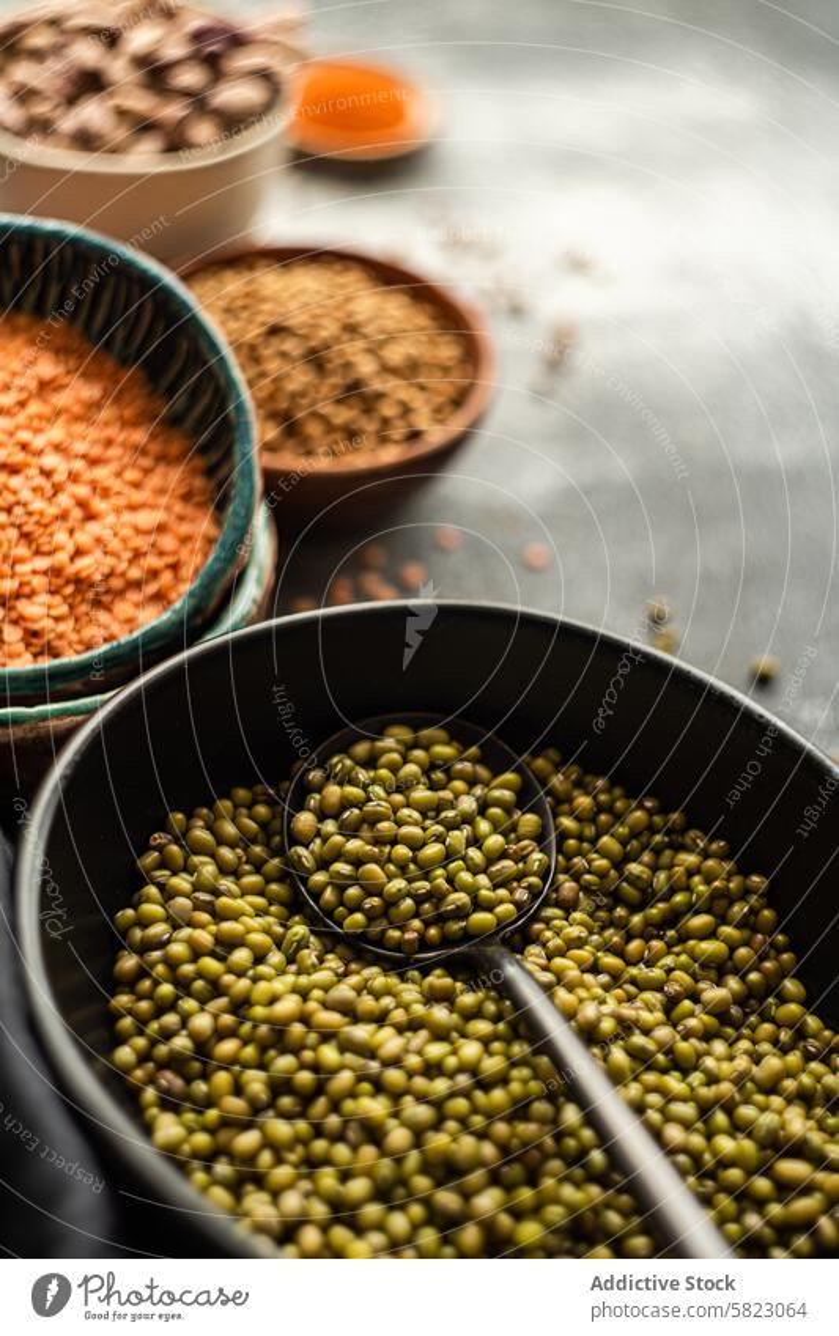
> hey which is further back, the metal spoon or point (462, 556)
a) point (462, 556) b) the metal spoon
a) point (462, 556)
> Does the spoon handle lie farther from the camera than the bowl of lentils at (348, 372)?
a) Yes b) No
b) No
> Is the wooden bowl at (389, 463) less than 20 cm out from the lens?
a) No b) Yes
a) No
